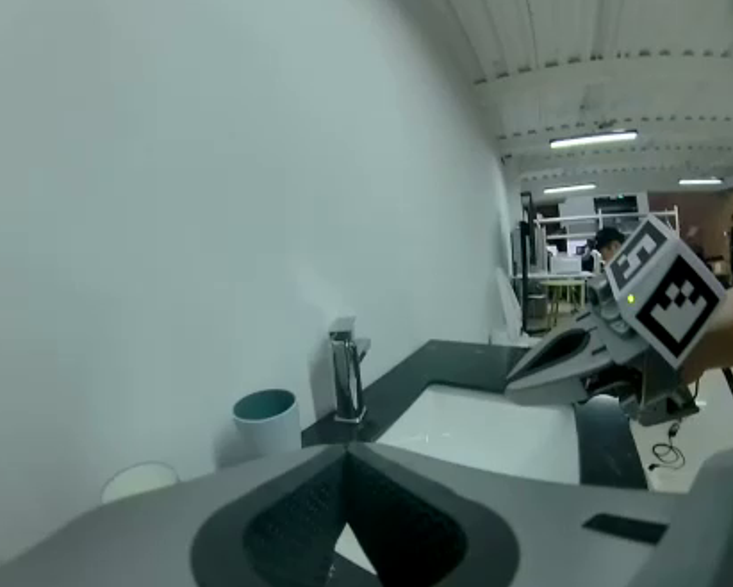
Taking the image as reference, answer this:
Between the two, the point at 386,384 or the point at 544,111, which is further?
the point at 544,111

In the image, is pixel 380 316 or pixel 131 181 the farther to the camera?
pixel 380 316

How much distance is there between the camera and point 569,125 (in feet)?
12.96

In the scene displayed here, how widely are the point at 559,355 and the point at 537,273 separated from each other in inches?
170.32

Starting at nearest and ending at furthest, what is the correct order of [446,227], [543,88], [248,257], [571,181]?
[248,257]
[446,227]
[543,88]
[571,181]

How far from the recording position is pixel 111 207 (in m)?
0.24

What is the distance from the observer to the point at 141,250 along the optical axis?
27.7cm

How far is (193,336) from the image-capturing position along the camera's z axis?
0.33 m

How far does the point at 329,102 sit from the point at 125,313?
0.63 m

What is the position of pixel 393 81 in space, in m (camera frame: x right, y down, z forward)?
(0.114, -0.820, 0.899)

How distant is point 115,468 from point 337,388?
40.2cm

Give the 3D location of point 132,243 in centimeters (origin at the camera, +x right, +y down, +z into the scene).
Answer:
(-29.0, -6.7, 26.6)

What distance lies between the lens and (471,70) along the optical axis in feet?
8.85

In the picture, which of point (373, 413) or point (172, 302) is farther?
point (373, 413)

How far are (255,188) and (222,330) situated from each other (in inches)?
9.76

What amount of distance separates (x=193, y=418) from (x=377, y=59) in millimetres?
1181

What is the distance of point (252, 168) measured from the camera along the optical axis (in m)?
0.42

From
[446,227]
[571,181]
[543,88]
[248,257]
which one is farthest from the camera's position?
[571,181]

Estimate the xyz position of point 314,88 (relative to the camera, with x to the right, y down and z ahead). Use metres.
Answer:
(-0.113, -0.487, 0.548)

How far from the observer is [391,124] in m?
0.86

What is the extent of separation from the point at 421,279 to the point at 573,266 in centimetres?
402.7

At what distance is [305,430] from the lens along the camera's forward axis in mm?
479

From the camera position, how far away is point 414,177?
977mm
